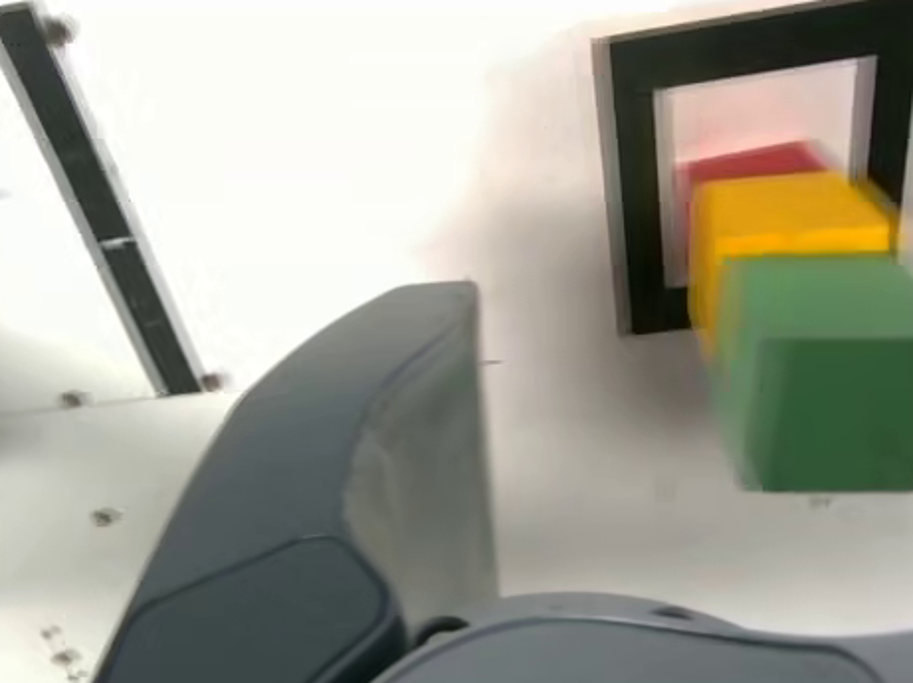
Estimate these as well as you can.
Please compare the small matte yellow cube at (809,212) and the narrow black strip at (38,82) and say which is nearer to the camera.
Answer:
the small matte yellow cube
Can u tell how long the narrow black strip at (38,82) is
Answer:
~150 mm
